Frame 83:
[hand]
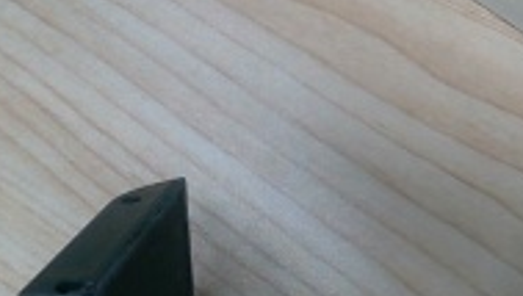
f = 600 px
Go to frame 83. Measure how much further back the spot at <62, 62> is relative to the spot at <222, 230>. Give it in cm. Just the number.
2.7
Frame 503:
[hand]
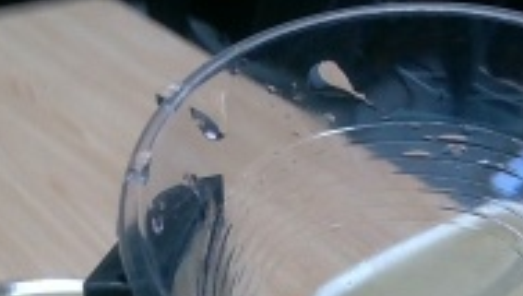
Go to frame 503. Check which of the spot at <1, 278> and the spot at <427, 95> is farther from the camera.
spot at <1, 278>
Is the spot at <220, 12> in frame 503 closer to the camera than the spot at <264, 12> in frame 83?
no
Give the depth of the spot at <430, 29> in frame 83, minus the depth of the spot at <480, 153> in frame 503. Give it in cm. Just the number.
2.2
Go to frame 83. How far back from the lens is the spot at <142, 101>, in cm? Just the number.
13.7
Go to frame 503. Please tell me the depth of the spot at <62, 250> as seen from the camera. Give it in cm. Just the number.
41.9
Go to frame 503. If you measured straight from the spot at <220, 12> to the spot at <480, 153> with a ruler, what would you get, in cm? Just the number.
168.5
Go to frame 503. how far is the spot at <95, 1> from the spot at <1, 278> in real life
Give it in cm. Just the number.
45.1
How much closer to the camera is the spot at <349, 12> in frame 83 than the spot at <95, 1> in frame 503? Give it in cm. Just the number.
61.6
